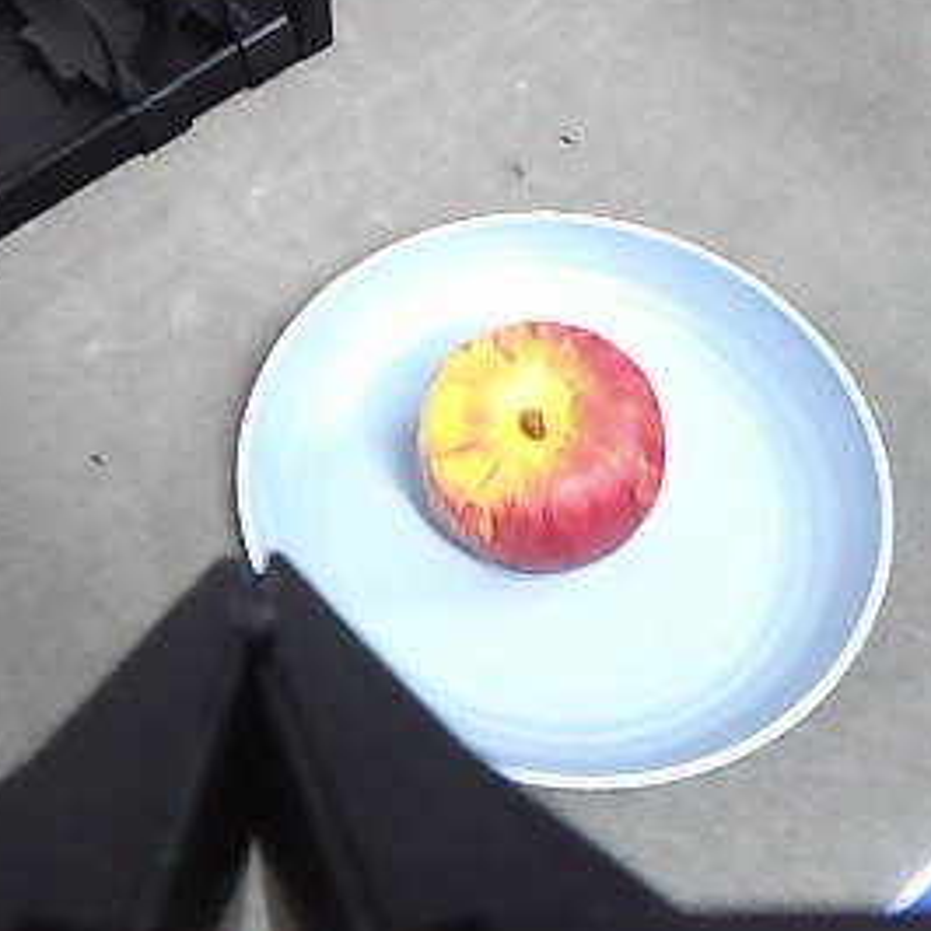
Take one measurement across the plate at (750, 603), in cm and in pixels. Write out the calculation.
Real size ≈ 20.1 cm
Opposite edges: (334, 281), (829, 692)
Size in pixels = √((829 − 334)² + (692 − 281)²) = 643 px
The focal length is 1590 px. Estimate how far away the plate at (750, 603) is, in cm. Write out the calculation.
Depth = focal length × real size / size in pixels = 1590 × 20.1 / 643 = 49.7 cm
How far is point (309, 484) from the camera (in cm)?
51.2
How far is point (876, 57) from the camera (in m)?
0.608
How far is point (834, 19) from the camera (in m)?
0.621
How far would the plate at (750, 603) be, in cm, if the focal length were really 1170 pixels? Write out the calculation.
Depth = focal length × real size / size in pixels = 1170 × 20.1 / 643 = 36.6 cm
